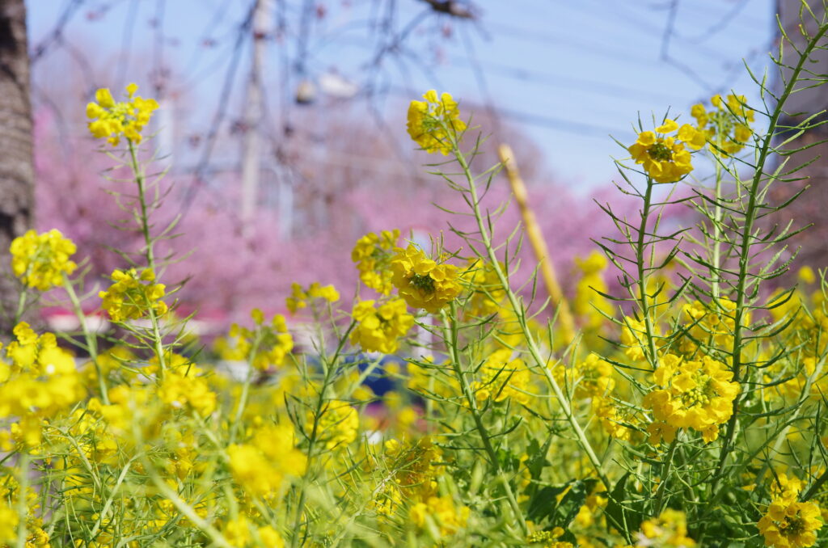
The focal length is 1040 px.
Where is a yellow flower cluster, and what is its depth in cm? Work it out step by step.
Location: (690, 397)
Endpoints: (648, 429), (732, 375)
Size in the image = √((732 − 648)² + (429 − 375)²) = 100 px
Actual size ≈ 6.7 cm
Distance = focal length × actual size / size in the image = 1040 × 6.7 / 100 = 69.7 cm
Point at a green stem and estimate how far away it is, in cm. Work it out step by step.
Location: (521, 317)
Endpoints: (449, 133), (608, 488)
Size in the image = √((608 − 449)² + (488 − 133)²) = 389 px
Actual size ≈ 28.9 cm
Distance = focal length × actual size / size in the image = 1040 × 28.9 / 389 = 77.3 cm
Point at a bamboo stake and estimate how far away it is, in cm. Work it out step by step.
Location: (538, 242)
Endpoints: (503, 144), (572, 338)
Size in the image = √((572 − 503)² + (338 − 144)²) = 206 px
Actual size ≈ 50.0 cm
Distance = focal length × actual size / size in the image = 1040 × 50.0 / 206 = 252.4 cm
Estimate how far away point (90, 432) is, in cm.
81.8
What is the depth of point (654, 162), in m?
0.72
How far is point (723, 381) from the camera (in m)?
0.70
